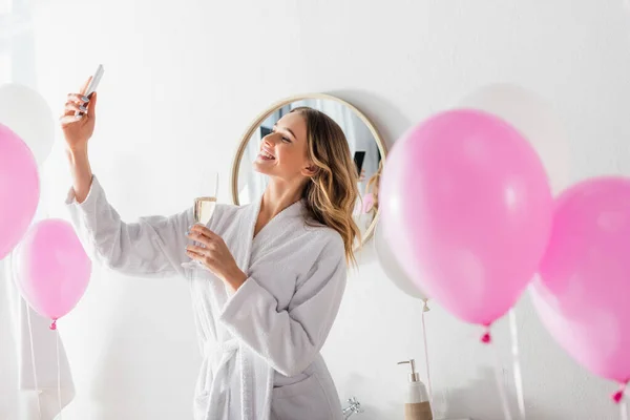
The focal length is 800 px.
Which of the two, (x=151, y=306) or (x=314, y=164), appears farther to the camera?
(x=151, y=306)

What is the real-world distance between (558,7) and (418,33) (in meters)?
0.38

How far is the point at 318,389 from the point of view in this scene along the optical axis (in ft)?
5.91

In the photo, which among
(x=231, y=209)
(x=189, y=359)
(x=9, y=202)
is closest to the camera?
(x=9, y=202)

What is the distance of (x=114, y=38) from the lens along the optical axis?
9.44 ft

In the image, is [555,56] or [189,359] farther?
[189,359]

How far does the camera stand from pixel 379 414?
2.17 metres

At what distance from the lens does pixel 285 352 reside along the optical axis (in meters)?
1.68

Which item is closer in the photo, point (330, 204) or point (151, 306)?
point (330, 204)

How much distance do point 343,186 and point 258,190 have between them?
0.51 meters

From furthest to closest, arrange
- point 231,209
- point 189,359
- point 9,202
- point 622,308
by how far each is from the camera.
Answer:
point 189,359, point 231,209, point 9,202, point 622,308

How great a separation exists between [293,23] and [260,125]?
329 mm

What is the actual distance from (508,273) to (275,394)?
0.75 meters

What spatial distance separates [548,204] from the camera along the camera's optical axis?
119cm

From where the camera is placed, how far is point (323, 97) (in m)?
2.29

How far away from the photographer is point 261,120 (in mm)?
2418

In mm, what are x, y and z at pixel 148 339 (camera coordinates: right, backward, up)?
(-559, -2676, -435)

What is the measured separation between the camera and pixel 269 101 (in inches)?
96.9

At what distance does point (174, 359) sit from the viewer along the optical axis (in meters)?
2.61

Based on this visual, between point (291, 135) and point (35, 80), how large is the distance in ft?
5.11

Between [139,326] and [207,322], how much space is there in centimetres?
91

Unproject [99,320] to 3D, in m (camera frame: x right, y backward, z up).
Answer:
(-0.76, -2.82, -0.39)

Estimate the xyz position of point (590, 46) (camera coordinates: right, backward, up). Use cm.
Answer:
(66, -190, 39)
